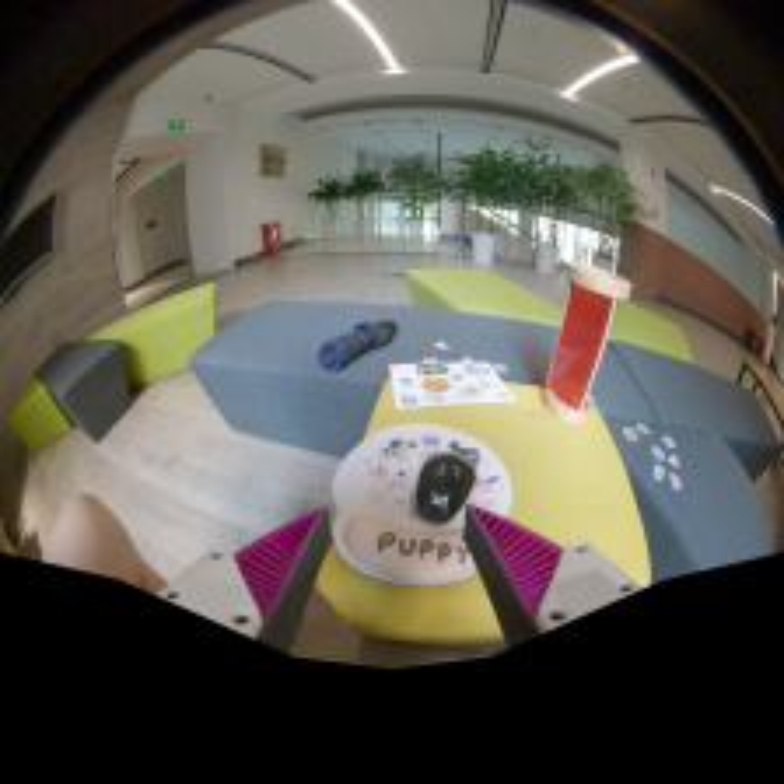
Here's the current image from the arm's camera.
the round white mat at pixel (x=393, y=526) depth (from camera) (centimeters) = 30.8
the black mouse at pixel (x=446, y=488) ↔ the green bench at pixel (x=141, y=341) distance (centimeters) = 164.4
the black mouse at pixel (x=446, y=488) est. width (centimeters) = 5.9
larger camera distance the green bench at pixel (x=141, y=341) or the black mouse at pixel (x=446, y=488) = green bench
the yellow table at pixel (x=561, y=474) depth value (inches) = 14.7
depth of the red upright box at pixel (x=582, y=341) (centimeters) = 40.5
